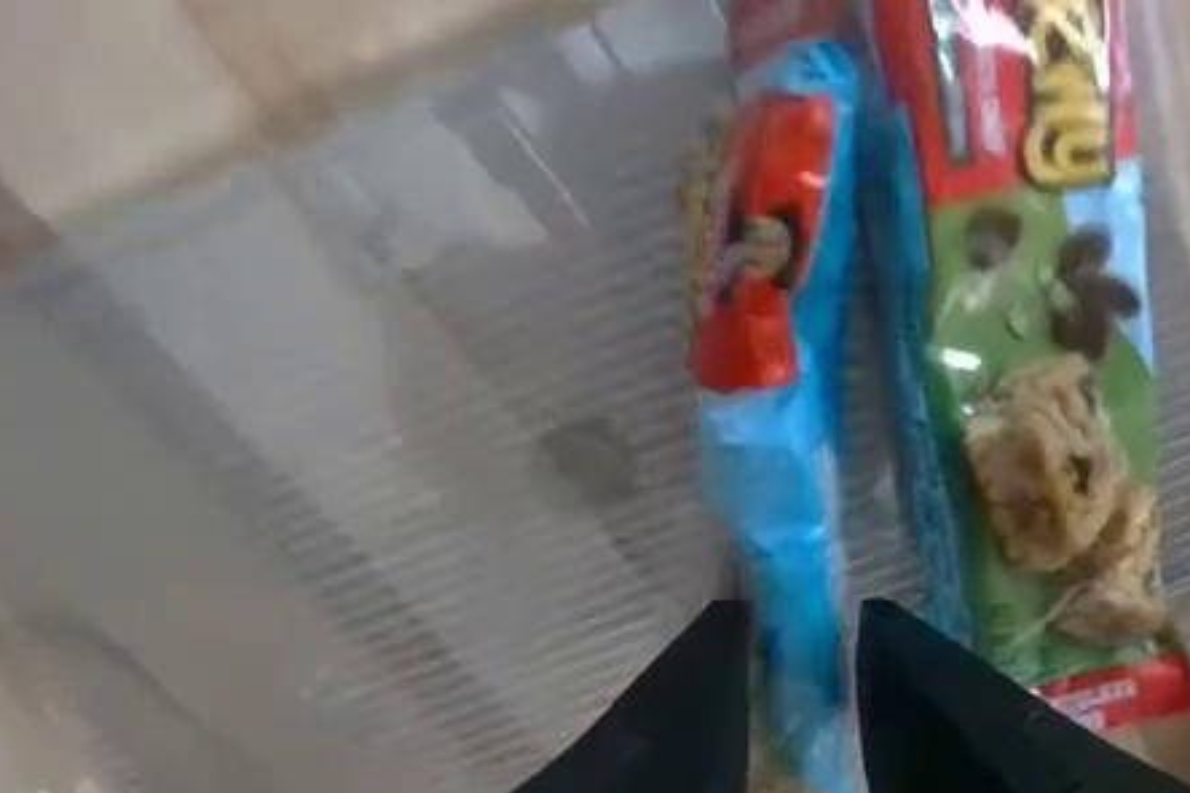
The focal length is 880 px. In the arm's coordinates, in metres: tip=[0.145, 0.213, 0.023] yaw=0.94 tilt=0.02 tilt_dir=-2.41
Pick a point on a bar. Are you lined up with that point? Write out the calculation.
Bar: at (767, 427)
Where the gripper would land: (796, 634)
Offset right in the picture ≈ -0.005 m
Offset up in the picture ≈ 0.029 m
Picture right, in the arm's axes = (cos(yaw), sin(yaw)) = (cos(0.94), sin(0.94)) = (0.590, 0.808)
Picture up, in the arm's axes = (-sin(yaw), cos(yaw)) = (-0.808, 0.590)
Move = offset right × picture right + offset up × picture up = -0.005 × (0.590, 0.808) + 0.029 × (-0.808, 0.590) = (-0.026, 0.013) m
Goal = tip + move = (0.145, 0.213) + (-0.026, 0.013) = (0.119, 0.226) m
Distance to move = √((-0.026)² + 0.013²) = 0.029 m
Lined up (within 0.02 m)? 0.029 ≥ 0.02, so no
